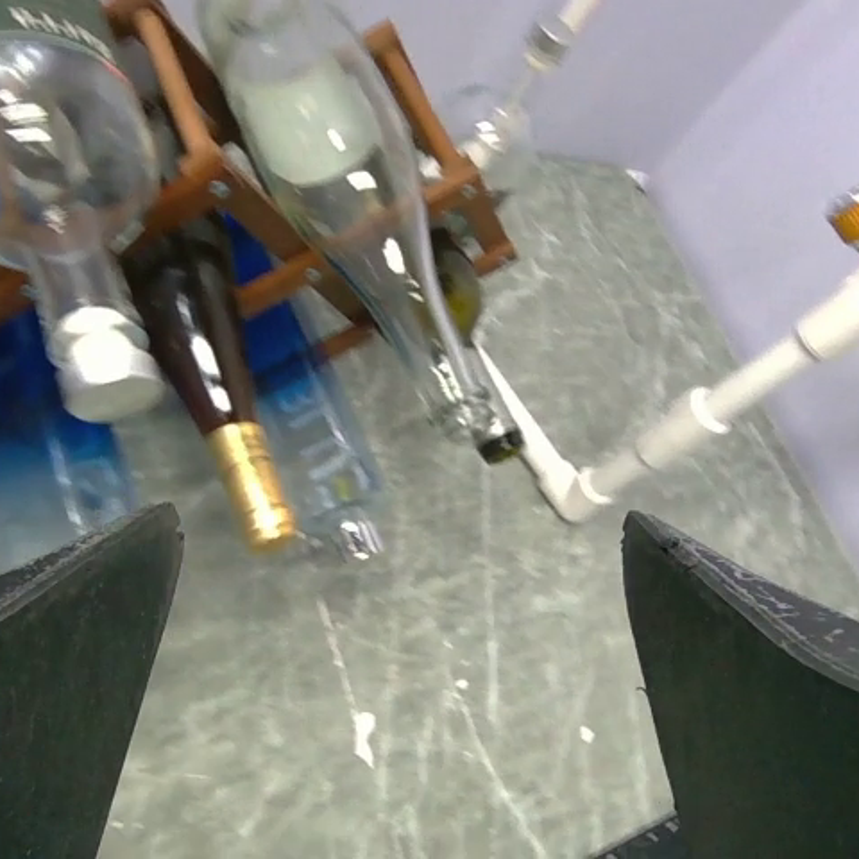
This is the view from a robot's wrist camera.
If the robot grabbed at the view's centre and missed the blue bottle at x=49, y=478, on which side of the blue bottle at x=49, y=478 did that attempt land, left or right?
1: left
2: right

2

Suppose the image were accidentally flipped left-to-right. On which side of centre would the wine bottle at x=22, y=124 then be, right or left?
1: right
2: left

1

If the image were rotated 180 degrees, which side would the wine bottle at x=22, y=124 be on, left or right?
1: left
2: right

2

